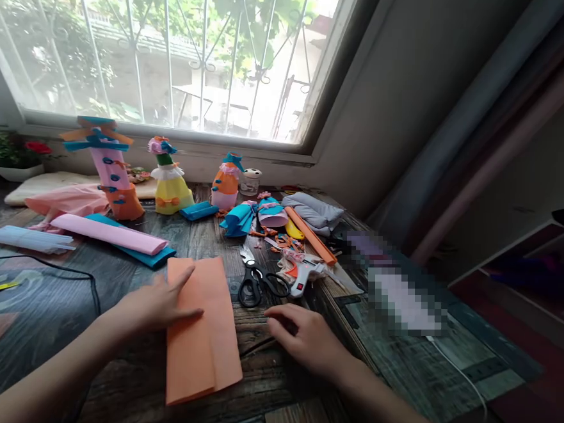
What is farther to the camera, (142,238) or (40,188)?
(40,188)

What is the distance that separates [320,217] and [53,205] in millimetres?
659

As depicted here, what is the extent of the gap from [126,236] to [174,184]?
0.20 m

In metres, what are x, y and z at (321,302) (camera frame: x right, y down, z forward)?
(0.074, 0.231, 0.399)

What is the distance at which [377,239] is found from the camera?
2.148 feet

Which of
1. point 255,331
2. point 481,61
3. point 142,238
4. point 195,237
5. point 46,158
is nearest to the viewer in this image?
point 255,331

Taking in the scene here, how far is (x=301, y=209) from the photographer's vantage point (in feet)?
2.12

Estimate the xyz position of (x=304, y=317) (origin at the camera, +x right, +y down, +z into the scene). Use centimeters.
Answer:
(2.9, 18.3, 27.0)

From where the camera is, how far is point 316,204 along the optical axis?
662 mm

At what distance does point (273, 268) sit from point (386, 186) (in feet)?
3.08

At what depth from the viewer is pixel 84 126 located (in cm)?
32.1

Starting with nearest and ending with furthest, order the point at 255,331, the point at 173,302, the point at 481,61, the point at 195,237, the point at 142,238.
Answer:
the point at 173,302
the point at 255,331
the point at 142,238
the point at 195,237
the point at 481,61

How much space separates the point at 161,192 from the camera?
49.7 cm

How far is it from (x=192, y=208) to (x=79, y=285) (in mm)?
302

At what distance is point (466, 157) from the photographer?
2.430 ft

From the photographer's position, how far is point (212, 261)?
42.5 cm

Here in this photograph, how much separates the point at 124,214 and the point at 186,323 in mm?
382

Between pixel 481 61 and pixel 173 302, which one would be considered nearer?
pixel 173 302

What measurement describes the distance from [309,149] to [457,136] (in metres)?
0.50

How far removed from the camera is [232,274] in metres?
0.41

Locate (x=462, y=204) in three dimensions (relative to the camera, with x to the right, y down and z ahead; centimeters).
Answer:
(68.2, -4.1, 81.1)

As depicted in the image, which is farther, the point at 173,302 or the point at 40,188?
the point at 40,188

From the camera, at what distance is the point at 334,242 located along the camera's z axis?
0.57 meters
